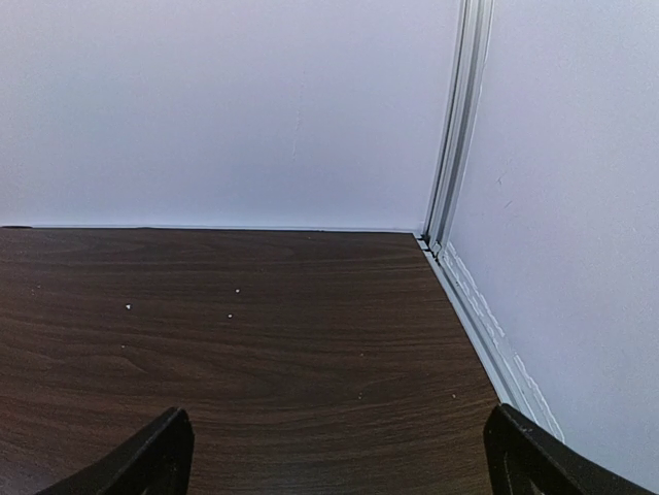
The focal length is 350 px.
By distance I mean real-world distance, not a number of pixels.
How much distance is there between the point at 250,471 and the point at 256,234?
30.6 centimetres

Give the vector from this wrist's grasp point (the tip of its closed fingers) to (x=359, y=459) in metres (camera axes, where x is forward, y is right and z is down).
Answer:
(0.108, 0.015, 0.086)

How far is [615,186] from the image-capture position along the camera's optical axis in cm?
19.6

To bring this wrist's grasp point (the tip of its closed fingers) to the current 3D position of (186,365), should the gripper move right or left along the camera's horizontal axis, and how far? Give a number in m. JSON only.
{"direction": "left", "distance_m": 0.120}

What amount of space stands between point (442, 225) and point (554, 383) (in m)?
0.279

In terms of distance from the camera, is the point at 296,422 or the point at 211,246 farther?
the point at 211,246

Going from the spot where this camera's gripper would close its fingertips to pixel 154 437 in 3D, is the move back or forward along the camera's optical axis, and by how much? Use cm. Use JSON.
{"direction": "back", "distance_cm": 2.1}

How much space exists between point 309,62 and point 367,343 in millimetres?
323

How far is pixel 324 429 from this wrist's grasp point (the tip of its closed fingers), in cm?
14.6

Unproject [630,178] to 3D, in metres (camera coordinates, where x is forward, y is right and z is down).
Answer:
(0.180, 0.207, -0.046)

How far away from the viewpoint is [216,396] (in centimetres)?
23.2

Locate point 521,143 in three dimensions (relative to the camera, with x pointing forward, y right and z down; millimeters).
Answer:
(314, 192, -104)

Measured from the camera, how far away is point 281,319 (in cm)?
31.3

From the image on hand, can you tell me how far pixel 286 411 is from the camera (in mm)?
228

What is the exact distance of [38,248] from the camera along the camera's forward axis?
361 mm

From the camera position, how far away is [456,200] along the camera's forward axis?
1.508ft

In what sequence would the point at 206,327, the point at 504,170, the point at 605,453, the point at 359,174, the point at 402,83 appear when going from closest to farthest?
the point at 605,453 < the point at 206,327 < the point at 504,170 < the point at 402,83 < the point at 359,174

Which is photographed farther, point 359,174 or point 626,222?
point 359,174

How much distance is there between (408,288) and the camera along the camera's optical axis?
370 mm

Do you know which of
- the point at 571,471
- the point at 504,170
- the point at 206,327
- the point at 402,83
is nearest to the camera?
the point at 571,471

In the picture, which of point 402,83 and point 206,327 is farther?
point 402,83

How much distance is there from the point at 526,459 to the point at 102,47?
0.535m

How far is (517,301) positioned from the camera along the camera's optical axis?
322 mm

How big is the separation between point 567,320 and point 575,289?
2.8cm

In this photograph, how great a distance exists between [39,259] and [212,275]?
254mm

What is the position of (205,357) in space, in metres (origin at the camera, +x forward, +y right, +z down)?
(0.263, -0.105, 0.091)

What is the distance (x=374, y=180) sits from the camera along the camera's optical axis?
46.3 cm
